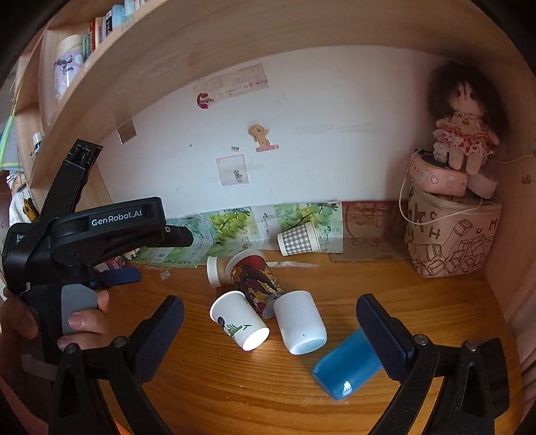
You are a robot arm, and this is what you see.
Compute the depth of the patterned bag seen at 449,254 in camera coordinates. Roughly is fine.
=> I'd say 28 cm.
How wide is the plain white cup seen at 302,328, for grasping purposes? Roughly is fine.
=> That'd be about 6 cm.
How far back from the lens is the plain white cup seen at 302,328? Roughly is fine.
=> Estimated at 26 cm.
